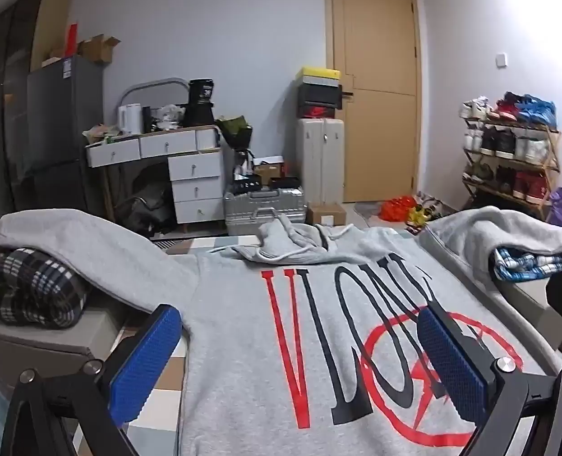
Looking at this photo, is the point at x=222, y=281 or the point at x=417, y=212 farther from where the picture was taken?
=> The point at x=417, y=212.
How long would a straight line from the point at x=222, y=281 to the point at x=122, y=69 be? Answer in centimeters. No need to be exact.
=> Just about 201 cm.
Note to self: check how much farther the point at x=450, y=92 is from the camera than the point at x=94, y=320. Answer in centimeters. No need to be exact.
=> I'd say 131 cm.
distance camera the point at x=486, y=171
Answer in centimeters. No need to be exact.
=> Around 122 cm.
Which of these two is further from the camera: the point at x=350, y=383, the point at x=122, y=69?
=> That would be the point at x=122, y=69.
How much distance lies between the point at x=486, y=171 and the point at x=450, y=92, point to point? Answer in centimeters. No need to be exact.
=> Around 83 cm, point to point.
